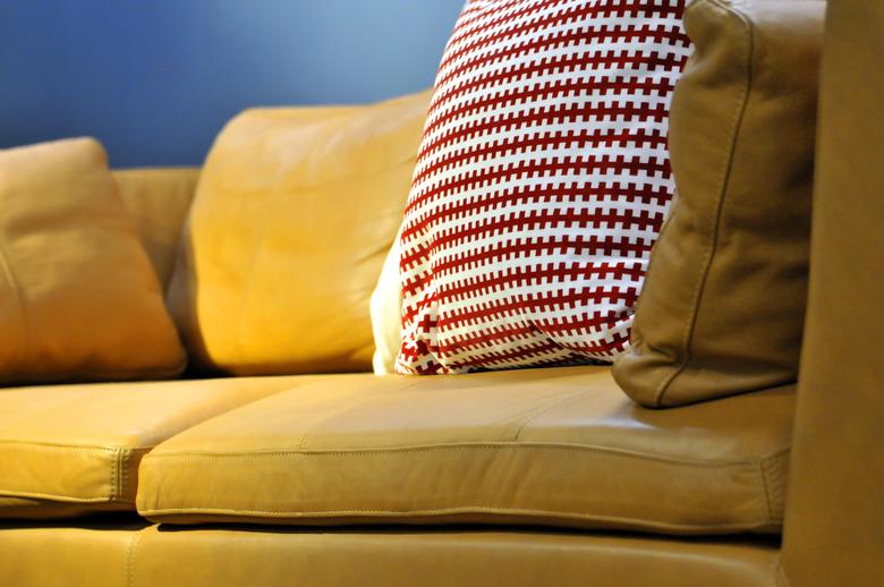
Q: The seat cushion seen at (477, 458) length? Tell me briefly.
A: close to 0.7 m
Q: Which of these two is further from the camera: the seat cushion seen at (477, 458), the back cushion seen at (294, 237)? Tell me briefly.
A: The back cushion is further.
